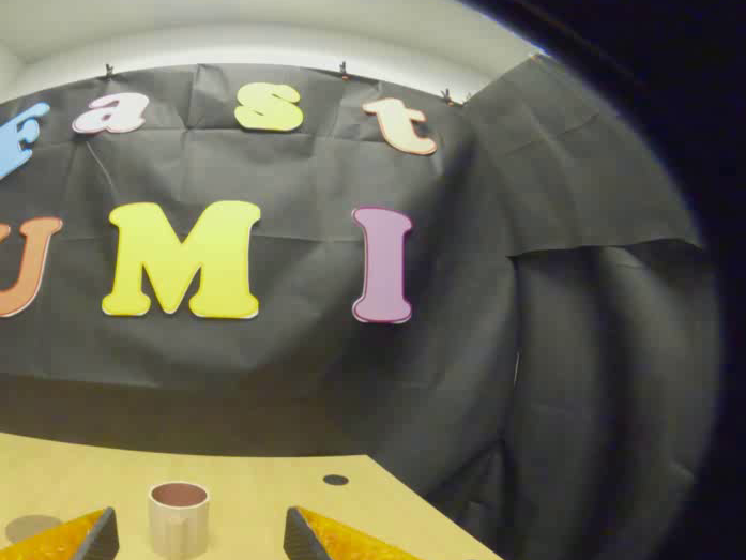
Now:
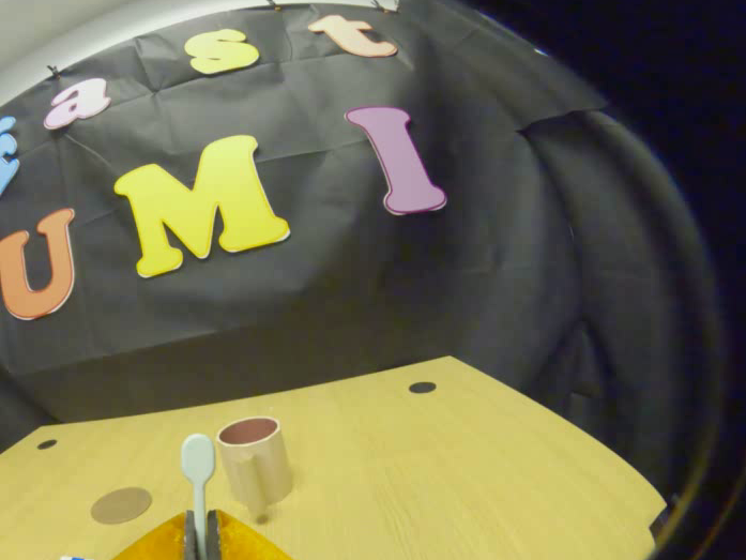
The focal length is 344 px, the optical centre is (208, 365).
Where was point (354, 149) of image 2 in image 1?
[346, 246]
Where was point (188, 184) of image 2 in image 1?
[181, 236]
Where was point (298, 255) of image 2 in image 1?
[257, 336]
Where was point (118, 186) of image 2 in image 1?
[113, 215]
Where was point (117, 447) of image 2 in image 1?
[33, 471]
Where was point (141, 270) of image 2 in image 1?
[106, 305]
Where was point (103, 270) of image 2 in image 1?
[69, 292]
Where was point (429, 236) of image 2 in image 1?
[383, 345]
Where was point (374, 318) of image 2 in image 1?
[306, 406]
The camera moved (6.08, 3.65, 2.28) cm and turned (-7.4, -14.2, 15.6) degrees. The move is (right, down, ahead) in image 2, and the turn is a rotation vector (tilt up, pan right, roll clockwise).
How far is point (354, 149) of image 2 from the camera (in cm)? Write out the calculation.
Match in image 1: (346, 246)
Lens distortion: too large to triangulate
Depth by eye ≈ 54.8 cm
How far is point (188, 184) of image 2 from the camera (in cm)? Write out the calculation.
Match in image 1: (181, 236)
Lens distortion: too large to triangulate
Depth by eye ≈ 69.7 cm
